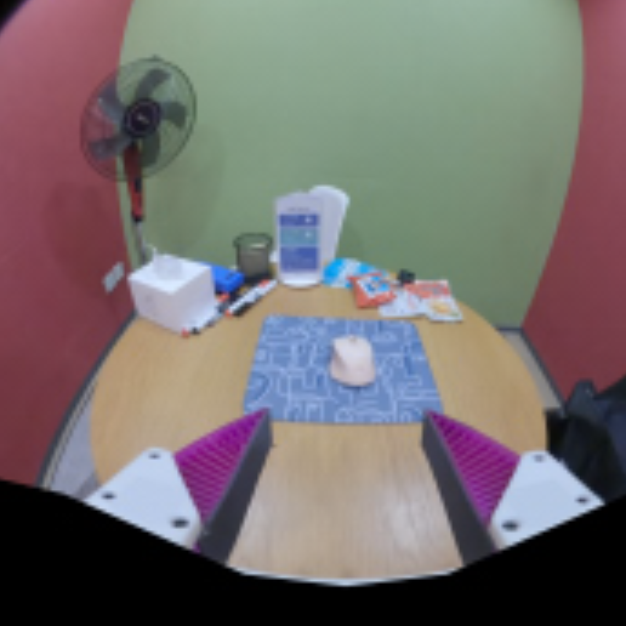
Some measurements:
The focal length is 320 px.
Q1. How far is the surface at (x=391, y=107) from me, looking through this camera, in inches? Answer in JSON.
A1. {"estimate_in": 44.1}

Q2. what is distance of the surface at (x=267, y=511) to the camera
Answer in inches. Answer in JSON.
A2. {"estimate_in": 12.6}

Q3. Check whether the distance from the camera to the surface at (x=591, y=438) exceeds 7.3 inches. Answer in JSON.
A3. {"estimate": true}

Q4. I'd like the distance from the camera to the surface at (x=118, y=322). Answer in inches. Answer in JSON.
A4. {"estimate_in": 60.8}

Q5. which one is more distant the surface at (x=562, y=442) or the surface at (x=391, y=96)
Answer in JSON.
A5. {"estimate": "surface at (x=391, y=96)"}

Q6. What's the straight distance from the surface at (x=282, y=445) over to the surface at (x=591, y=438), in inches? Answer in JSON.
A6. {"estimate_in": 22.7}

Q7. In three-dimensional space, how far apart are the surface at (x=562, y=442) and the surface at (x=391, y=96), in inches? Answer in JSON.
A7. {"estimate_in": 53.8}

